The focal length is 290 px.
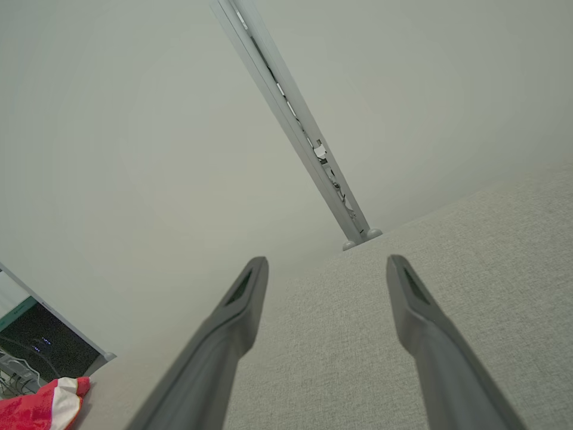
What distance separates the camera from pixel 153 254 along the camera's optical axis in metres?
0.87

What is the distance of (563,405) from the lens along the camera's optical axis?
0.14 m

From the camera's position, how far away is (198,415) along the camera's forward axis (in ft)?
0.19

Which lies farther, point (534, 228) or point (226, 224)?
point (226, 224)

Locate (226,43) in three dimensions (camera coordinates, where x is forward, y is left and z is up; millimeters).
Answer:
(636, 119, 346)

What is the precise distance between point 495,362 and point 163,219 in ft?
2.63

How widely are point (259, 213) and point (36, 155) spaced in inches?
22.93

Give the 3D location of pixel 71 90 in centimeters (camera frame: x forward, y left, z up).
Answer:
(73.3, 48.2, 28.0)

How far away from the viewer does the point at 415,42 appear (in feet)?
1.87

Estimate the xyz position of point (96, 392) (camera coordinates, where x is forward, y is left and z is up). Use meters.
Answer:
(0.531, 0.338, -0.316)

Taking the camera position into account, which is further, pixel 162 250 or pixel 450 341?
pixel 162 250

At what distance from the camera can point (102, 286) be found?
95.6 centimetres

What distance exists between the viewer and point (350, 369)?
251 mm

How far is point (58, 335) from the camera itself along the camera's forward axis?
61.59 inches

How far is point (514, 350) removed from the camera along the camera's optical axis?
184mm

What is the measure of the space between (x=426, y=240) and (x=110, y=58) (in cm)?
74.2

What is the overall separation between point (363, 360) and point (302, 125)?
542 millimetres

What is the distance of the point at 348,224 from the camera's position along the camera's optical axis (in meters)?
0.75

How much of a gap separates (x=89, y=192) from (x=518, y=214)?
3.074 ft

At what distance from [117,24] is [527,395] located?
0.87 meters

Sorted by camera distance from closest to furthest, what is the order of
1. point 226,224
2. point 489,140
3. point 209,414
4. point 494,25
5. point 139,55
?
point 209,414 < point 494,25 < point 489,140 < point 139,55 < point 226,224

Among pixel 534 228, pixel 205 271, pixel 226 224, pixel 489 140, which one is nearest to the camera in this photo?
pixel 534 228

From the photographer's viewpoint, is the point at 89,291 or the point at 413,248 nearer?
the point at 413,248
